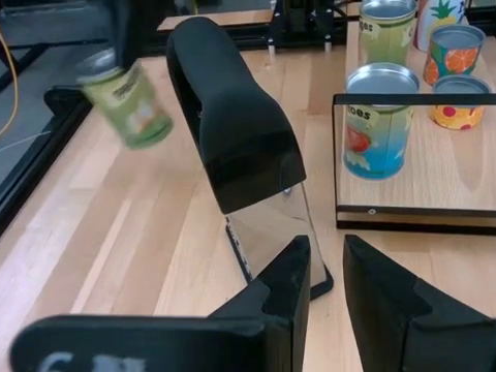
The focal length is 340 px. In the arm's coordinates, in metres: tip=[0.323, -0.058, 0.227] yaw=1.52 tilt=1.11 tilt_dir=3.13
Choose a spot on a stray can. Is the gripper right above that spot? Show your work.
Stray can: at (388, 21)
Where the gripper would land: below the picture
Gap right in the picture ≈ 0.093 m
Gap up in the picture ≈ 0.340 m
Picture right, in the arm's axes = (cos(yaw), sin(yaw)) = (cos(1.52), sin(1.52)) = (0.051, 0.999)
Picture up, in the arm's axes = (-sin(yaw), cos(yaw)) = (-0.999, 0.051)
Move = gap right * picture right + gap up * picture up = 0.093 * (0.051, 0.999) + 0.340 * (-0.999, 0.051) = (-0.335, 0.110) m
Target = tip + move = (0.323, -0.058) + (-0.335, 0.110) = (-0.012, 0.052) m
Length of the move = sqrt((-0.335)^2 + 0.110^2) = 0.353 m
Lined up (within 0.02 m)? 0.353 >= 0.02, so no
